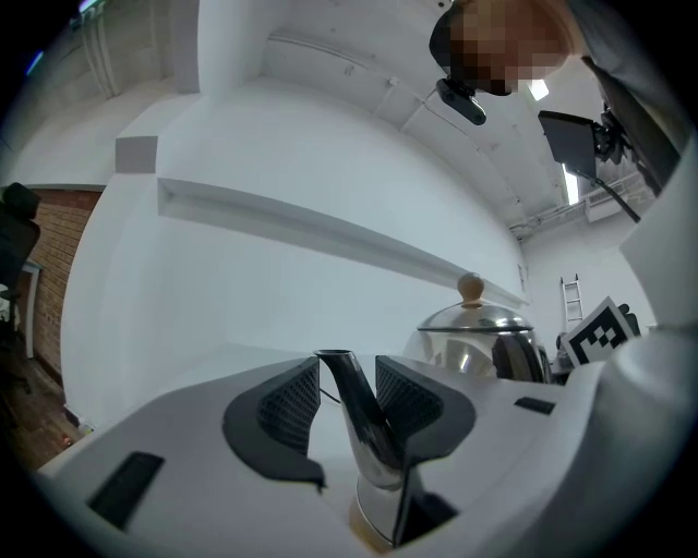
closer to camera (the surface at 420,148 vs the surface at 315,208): surface at 315,208
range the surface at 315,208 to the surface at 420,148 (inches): 66
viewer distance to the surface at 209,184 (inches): 23
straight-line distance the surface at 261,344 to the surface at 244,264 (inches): 16
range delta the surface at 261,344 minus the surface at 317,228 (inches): -9
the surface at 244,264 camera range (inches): 29
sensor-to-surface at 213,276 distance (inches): 26
